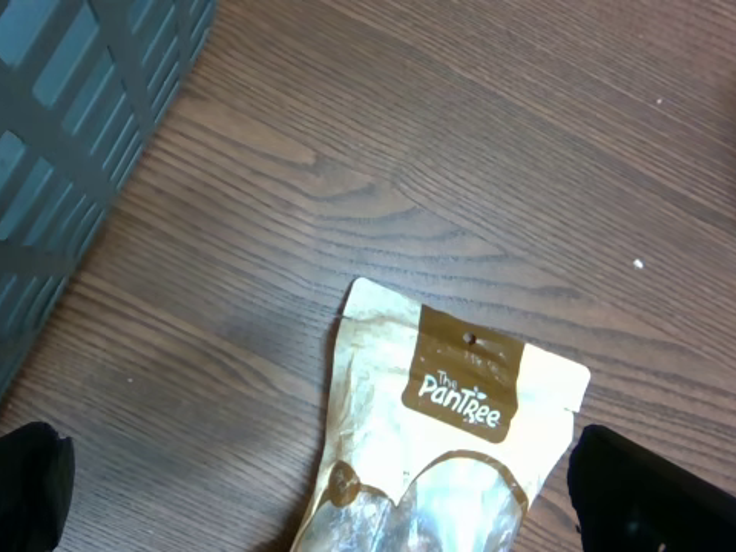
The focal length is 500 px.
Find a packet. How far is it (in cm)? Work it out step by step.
Pixel: (457, 399)
Edges: (329, 414), (543, 478)
Size in pixels = √((543 - 329)² + (478 - 414)²) = 223 px
Physical size ≈ 13.2 cm
Distance = focal length · physical size / size in pixels = 500 · 13.2 / 223 = 29.6 cm
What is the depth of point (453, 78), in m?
0.313
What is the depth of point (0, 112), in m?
0.119
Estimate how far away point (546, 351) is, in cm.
30.5
